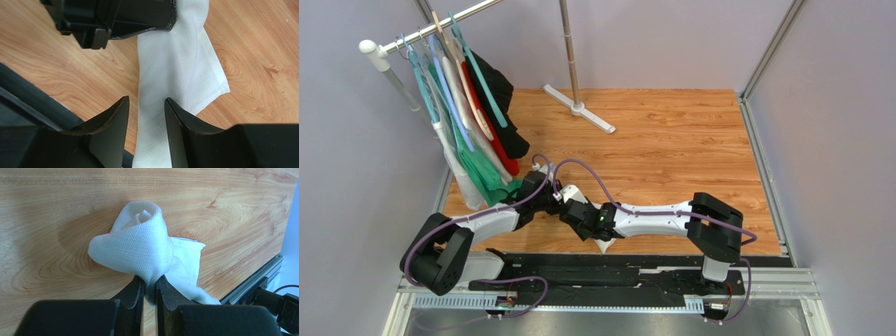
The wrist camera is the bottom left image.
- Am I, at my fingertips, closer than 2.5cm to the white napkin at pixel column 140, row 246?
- No.
